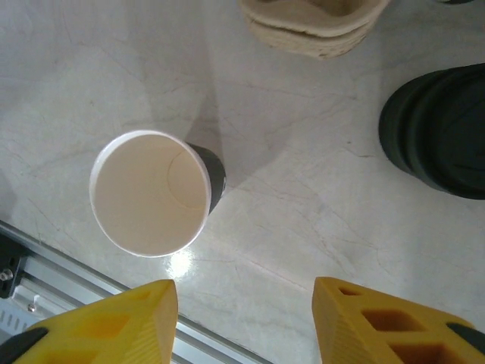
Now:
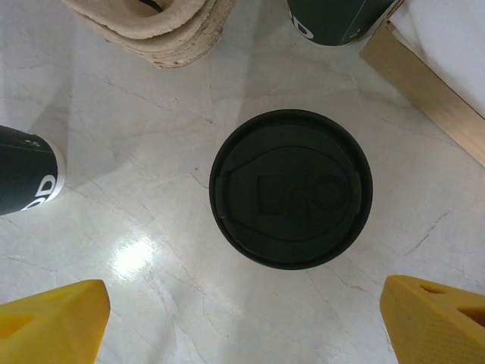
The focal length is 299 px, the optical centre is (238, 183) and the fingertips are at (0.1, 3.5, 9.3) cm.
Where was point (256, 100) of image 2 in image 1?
[394, 69]
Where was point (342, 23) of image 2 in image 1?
out of view
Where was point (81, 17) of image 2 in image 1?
[268, 30]
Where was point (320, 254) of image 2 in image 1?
out of view
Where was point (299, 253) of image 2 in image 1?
out of view
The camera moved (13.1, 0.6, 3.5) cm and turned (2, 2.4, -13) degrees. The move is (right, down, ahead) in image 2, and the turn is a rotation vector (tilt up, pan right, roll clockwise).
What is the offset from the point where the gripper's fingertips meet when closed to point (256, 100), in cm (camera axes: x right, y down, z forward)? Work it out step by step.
Match in image 1: (394, 69)
Lens distortion: small
Without the rotation = (394, 69) rotated by (-2, -2.4, 13) degrees = (397, 118)
Shift in x = 397 - 256 = 141 px
Pixels from centre = 397 - 238 = 159 px
Depth = (focal length * move right - pixels from centre * move ahead) / shift = (299 * 13.1 - 159 * 3.5) / 141 = (3916.9 - 556.5) / 141 = 3360.4 / 141 = 23.8 cm
Right of the camera = (x - centre x) * depth / focal length = (256 - 238) * 23.8 / 299 = 1.4 cm
Down from the camera = (y - centre y) * depth / focal length = (100 - 183) * 23.8 / 299 = -6.6 cm
From the fingertips = (right, down, depth) - fingertips = (1.4, -6.6, 23.8) - (0.1, 3.5, 9.3) = (1.3, -10.1, 14.5) cm
Between the fingers? no
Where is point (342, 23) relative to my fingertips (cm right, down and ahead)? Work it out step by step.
Match in image 1: out of view, so can't triangulate
Depth by eye: about 17.3 cm
Right of the camera = (x - centre x) * depth / focal length = (342 - 238) * 17.3 / 299 = 6.0 cm
Down from the camera = (y - centre y) * depth / focal length = (23 - 183) * 17.3 / 299 = -9.3 cm
From the fingertips = (right, down, depth) - fingertips = (6.0, -9.3, 17.3) - (0.1, 3.5, 9.3) = (5.9, -12.8, 8.0) cm
Between the fingers? no
